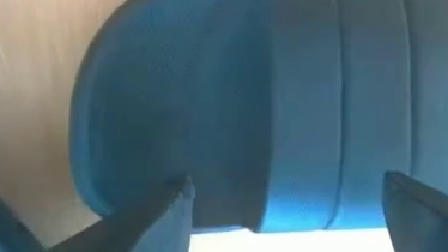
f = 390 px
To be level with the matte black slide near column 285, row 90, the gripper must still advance 12 millimetres.
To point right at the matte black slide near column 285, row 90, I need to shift 3 millimetres to the left and 26 millimetres up.
